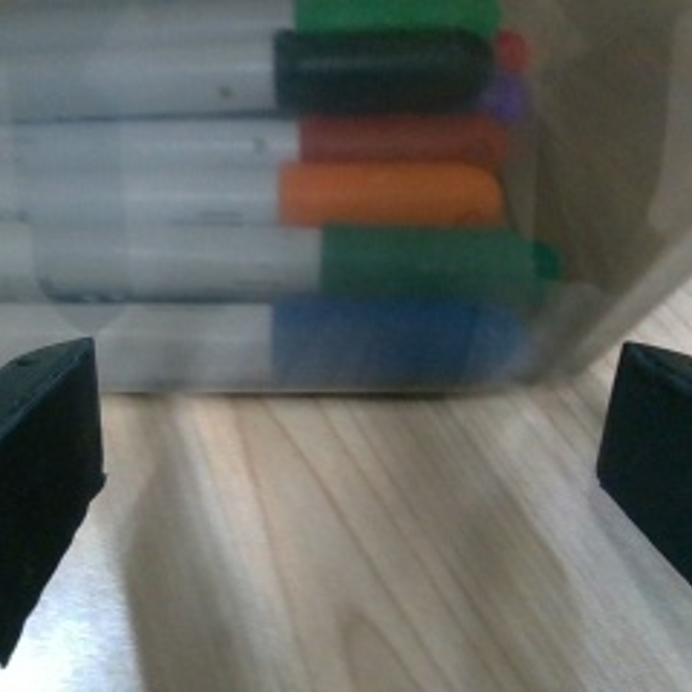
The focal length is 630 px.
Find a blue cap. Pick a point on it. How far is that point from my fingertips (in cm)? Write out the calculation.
Where the fingertips would meet: at (336, 393), depth ≈ 11.2 cm
Blue cap: at (350, 344), depth ≈ 12.0 cm
Forward = object depth - fingertip depth = 12.0 - 11.2 = 0.8 cm
Right of the fingertips ≈ 0.3 cm
Down from the fingertips ≈ -0.9 cm
Straight-line distance = √(forward² + right² + down²) = √(0.8² + 0.3² + (-0.9)²) = 1.2 cm
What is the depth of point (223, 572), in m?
0.110
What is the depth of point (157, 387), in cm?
12.4
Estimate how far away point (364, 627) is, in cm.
10.5
